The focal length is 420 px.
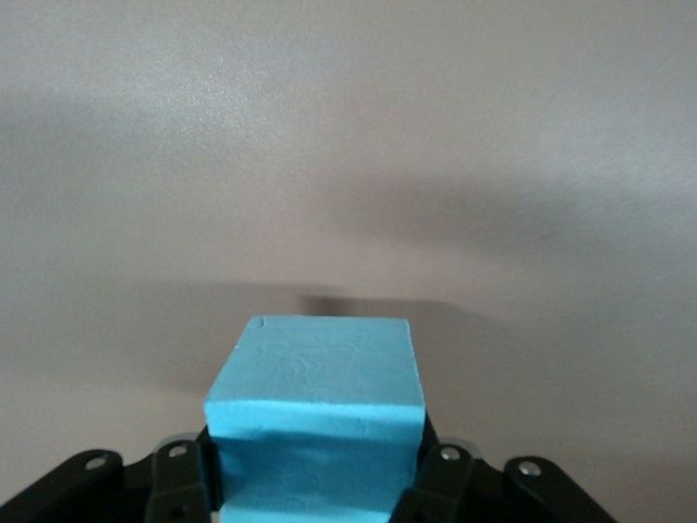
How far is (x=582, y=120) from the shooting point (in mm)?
188

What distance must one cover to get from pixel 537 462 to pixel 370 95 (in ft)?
0.51

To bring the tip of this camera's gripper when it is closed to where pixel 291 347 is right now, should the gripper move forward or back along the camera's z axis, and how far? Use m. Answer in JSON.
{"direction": "back", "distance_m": 0.025}

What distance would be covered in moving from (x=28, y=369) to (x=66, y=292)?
0.05 meters

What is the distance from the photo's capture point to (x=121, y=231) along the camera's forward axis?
20.5 centimetres

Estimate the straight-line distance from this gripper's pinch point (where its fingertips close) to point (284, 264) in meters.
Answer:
0.08

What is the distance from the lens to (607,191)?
19.5 centimetres

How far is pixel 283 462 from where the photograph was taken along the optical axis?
0.12m

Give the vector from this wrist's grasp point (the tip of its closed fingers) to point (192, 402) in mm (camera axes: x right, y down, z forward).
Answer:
(-77, 12, 64)

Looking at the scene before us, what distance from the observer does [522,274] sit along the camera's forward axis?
0.21m

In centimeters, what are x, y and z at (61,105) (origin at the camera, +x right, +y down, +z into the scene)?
(-13.2, -7.3, 19.1)

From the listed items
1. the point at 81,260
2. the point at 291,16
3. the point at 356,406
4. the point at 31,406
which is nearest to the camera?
the point at 356,406

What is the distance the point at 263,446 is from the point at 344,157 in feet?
0.42

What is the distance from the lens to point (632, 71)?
18.2cm

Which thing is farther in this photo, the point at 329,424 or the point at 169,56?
the point at 169,56

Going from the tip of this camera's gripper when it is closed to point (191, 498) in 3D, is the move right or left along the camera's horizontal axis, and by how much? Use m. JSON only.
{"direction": "left", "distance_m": 0.023}

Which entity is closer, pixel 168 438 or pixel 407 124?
pixel 407 124

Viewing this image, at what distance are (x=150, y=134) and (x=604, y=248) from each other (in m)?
0.22

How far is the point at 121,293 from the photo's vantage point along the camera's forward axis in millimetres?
214

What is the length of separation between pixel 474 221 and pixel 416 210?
2.8 centimetres

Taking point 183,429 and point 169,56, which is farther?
point 183,429

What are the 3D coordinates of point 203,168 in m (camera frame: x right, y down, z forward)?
(-0.070, -0.046, 0.197)

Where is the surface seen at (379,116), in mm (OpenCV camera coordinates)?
(12, -67, 189)

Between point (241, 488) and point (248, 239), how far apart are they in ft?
0.38

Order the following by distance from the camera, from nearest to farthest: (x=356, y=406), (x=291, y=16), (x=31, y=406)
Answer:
1. (x=356, y=406)
2. (x=291, y=16)
3. (x=31, y=406)

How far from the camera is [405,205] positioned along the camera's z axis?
0.20 metres

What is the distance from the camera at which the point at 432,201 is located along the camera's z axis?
0.651ft
